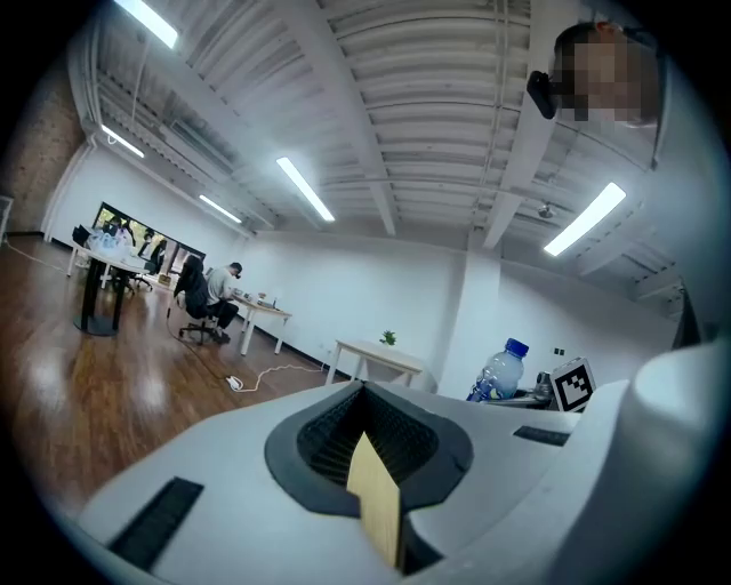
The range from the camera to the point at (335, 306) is 3.10 m.
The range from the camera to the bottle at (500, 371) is 0.22 m.
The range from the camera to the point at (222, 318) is 2.13 m.
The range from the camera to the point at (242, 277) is 4.23 m.
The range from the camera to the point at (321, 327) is 3.11 m.
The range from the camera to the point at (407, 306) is 2.68 m.
